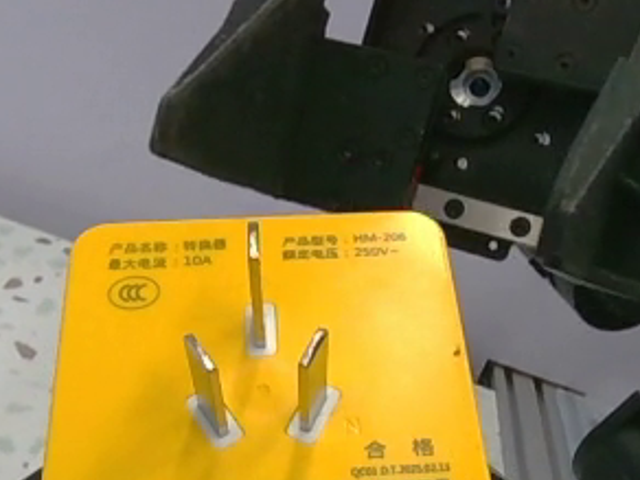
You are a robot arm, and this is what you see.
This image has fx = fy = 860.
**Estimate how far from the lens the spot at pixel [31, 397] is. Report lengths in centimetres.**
approximately 55.8 centimetres

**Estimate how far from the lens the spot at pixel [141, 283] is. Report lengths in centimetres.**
approximately 13.0 centimetres

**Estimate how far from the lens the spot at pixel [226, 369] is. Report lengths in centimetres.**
approximately 12.0 centimetres

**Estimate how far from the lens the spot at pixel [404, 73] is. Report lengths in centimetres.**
approximately 25.1 centimetres

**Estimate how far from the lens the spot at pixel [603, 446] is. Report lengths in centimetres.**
approximately 48.9 centimetres

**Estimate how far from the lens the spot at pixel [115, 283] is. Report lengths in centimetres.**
approximately 13.0 centimetres

